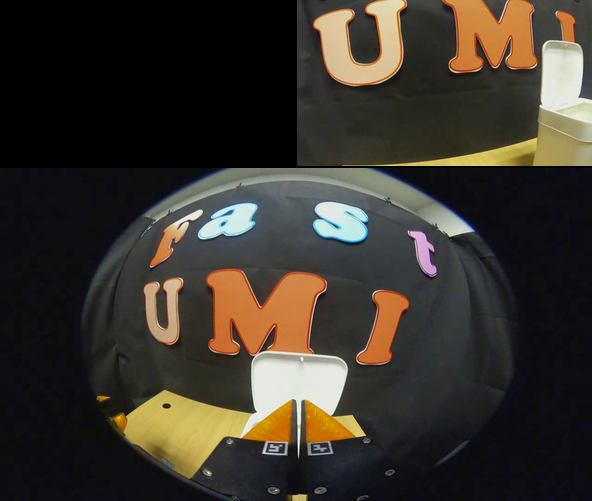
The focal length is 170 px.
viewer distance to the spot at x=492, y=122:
24.3 inches
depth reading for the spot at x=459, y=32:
21.0 inches
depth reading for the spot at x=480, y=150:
25.9 inches
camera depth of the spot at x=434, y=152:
23.8 inches
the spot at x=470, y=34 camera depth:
21.2 inches
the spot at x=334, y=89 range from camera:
19.1 inches
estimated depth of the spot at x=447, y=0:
19.9 inches
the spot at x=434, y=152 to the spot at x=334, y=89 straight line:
18.2 inches
